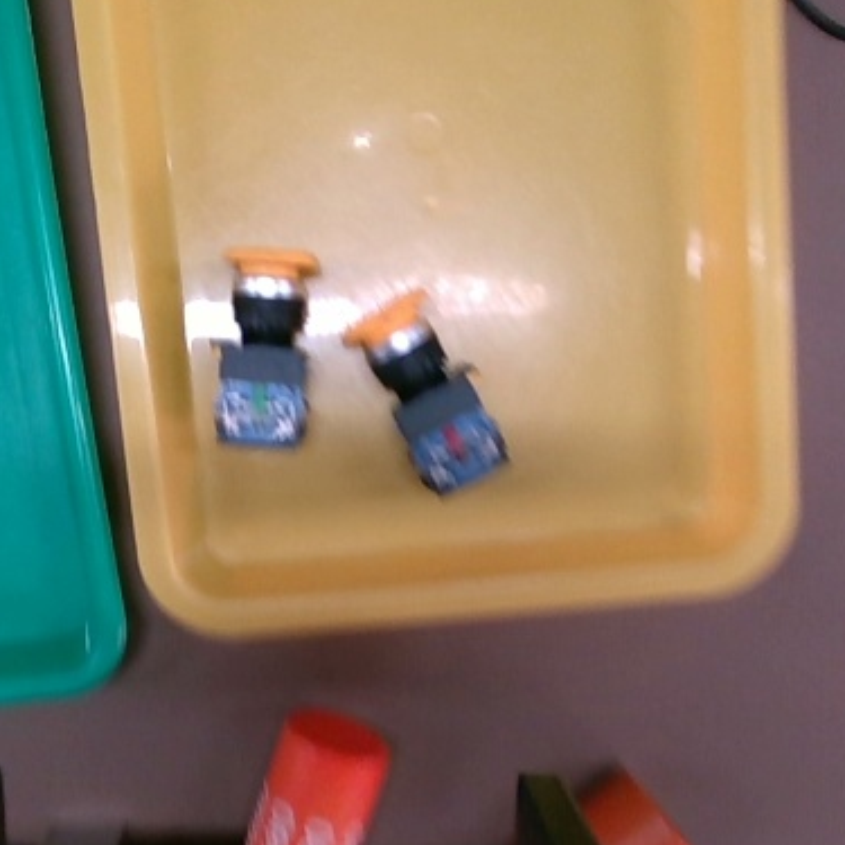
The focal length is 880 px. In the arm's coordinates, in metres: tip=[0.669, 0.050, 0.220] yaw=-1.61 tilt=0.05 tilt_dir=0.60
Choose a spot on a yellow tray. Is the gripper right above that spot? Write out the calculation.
Yellow tray: pixel (528, 125)
Going straight down, the gripper lands at: (310, 581)
Offset right in the image ≈ 0.093 m
Offset up in the image ≈ 0.187 m
Image right, in the arm's axes = (cos(yaw), sin(yaw)) = (cos(-1.61), sin(-1.61)) = (-0.039, -0.999)
Image up, in the arm's axes = (-sin(yaw), cos(yaw)) = (0.999, -0.039)
Move = offset right × image right + offset up × image up = 0.093 × (-0.039, -0.999) + 0.187 × (0.999, -0.039) = (0.183, -0.100) m
Target = tip + move = (0.669, 0.050) + (0.183, -0.100) = (0.852, -0.050) m
Distance to move = √(0.183² + (-0.100)²) = 0.209 m
Lined up (within 0.02 m)? 0.209 ≥ 0.02, so no
